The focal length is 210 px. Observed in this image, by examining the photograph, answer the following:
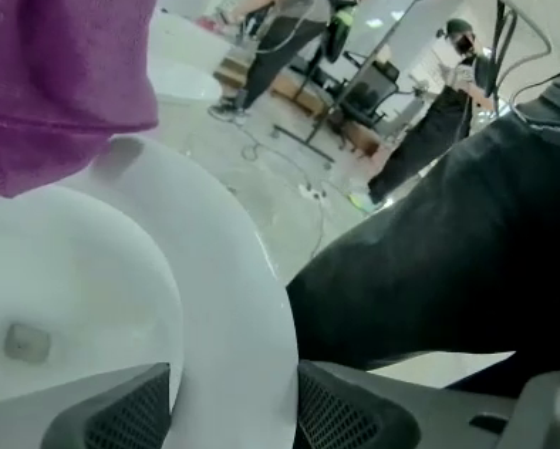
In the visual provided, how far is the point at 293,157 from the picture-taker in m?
1.766

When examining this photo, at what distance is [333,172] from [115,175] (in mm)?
2100

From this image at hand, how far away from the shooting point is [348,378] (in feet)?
0.217

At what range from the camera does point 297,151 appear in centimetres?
189.1

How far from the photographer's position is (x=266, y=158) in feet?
4.957

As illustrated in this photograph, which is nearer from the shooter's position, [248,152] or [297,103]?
[248,152]

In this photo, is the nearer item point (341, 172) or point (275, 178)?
point (275, 178)

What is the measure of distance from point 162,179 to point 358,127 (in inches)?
136.33

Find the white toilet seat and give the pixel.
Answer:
[226,320]

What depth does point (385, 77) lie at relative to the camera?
2.673 m

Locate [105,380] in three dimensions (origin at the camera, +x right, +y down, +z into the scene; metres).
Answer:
(-0.056, 0.051, 0.045)

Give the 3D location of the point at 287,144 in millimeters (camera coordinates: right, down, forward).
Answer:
(79, -691, 1866)

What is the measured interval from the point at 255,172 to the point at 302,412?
1328 mm

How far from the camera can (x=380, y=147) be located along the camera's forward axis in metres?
3.105

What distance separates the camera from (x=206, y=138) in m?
1.260

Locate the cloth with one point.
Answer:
[56, 50]

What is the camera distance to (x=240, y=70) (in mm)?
2250

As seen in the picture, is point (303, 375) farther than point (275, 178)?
No

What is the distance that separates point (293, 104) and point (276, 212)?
2249 millimetres
